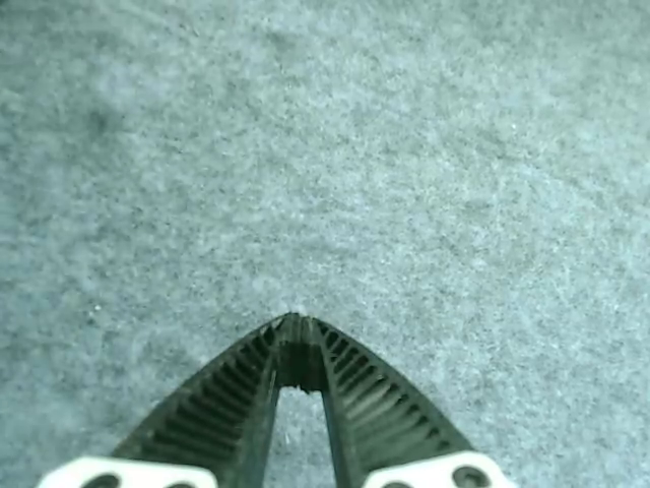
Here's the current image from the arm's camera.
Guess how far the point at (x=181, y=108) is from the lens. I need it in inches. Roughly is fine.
6
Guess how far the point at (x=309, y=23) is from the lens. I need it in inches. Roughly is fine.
7
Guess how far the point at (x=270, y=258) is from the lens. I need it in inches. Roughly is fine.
6
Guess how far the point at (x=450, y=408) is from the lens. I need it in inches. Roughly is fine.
6
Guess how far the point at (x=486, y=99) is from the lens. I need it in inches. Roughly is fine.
7
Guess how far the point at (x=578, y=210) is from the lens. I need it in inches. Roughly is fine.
7
